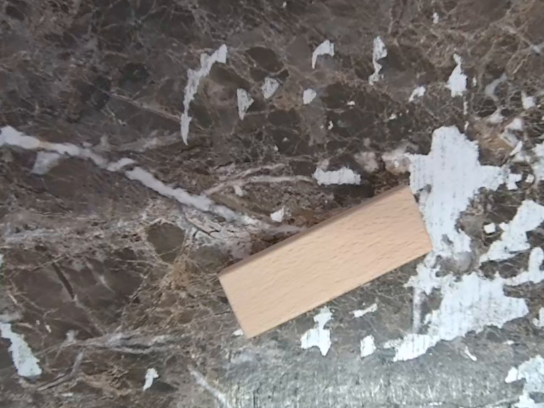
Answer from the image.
- How much distance separates the camera from the surface at column 435, row 355 in cm?
- roughly 20.1 centimetres
- How far away from the viewer does the surface at column 331, row 378 sit in cm?
- roughly 20.4 centimetres
- Estimate the camera's range to the surface at column 493, row 97. Report lengths in cm.
- roughly 19.2 centimetres
- At what distance from the camera does the surface at column 231, row 293 appear in cm?
- roughly 19.0 centimetres
